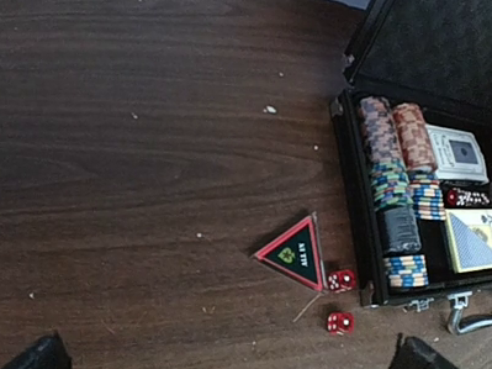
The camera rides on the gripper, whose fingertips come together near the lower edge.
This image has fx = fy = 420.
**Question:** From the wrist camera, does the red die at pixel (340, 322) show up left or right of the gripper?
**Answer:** right

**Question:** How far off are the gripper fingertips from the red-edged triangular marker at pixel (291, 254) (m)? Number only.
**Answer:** 0.234

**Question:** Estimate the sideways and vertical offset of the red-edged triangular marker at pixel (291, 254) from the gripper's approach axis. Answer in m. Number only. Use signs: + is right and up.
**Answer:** [0.048, -0.120]

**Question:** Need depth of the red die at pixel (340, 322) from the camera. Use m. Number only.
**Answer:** 0.302

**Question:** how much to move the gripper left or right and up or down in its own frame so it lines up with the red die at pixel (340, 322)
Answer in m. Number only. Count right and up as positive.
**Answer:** [0.088, -0.162]

